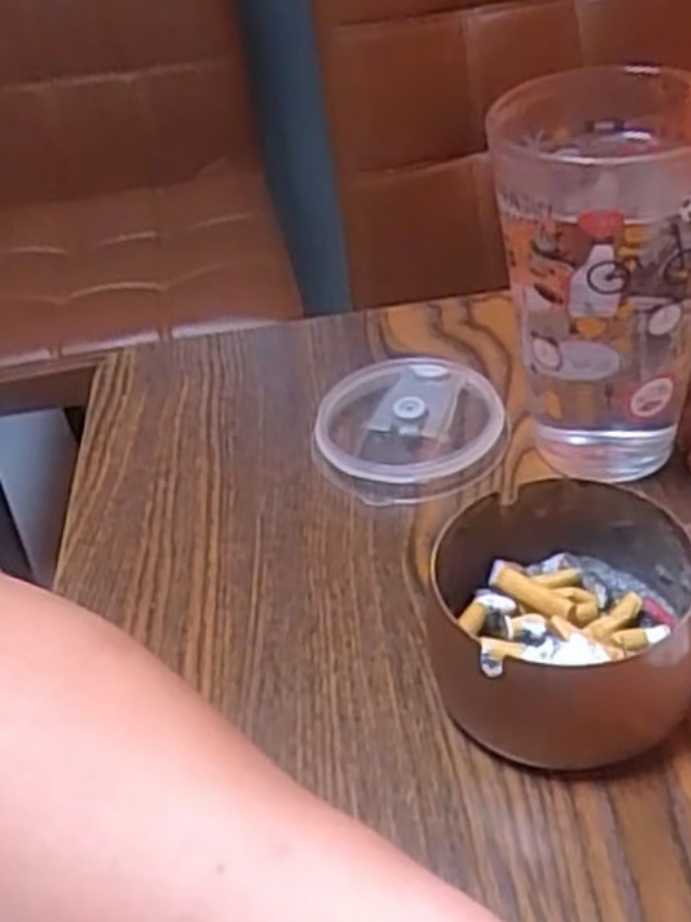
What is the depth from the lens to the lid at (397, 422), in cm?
45.9
